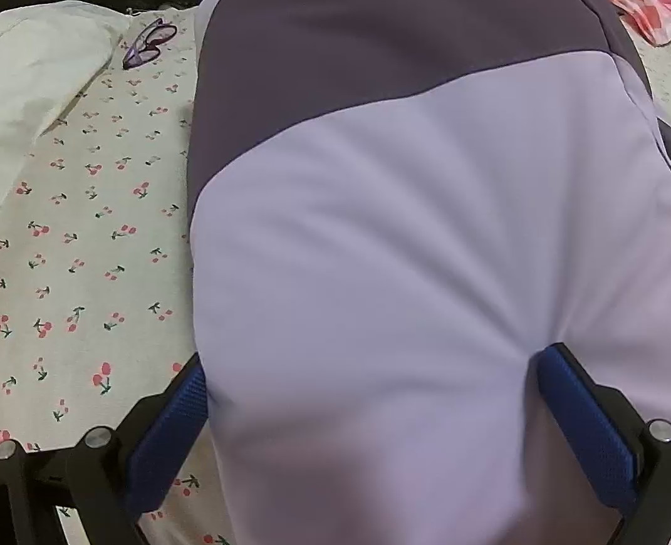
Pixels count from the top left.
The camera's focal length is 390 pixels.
I'm trying to tell which is farther from the camera, the large two-tone jacket near column 408, row 202 or the cherry-print bed sheet near column 82, row 234. cherry-print bed sheet
What's the distance from my viewpoint to the surface at column 599, row 312? Measure in centimeters. 8.9
How far is the surface at column 190, row 384 from where the picture was taken? Measure in centimeters. 9.5
Give me the range from the camera to the surface at column 611, row 368. Measure in centimeters. 8.5
Estimate depth: the surface at column 448, row 332. Measure in centimeters. 9.3
Give me the range from the camera to the surface at column 562, row 148. Measure in centimeters. 9.6
Judge whether the surface at column 510, row 540 lies more than 3 cm away from the camera. Return a boolean. true
Quick one: depth of the surface at column 420, row 281? Measure in centimeters. 9.6
